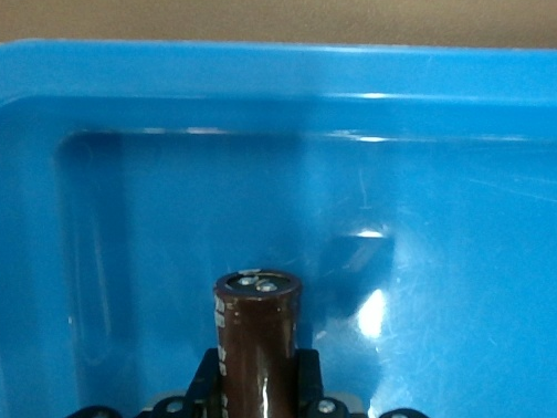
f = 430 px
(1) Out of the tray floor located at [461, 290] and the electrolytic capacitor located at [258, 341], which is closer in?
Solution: electrolytic capacitor
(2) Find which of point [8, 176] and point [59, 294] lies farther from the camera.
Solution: point [59, 294]
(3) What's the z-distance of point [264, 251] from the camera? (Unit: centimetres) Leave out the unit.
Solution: 15
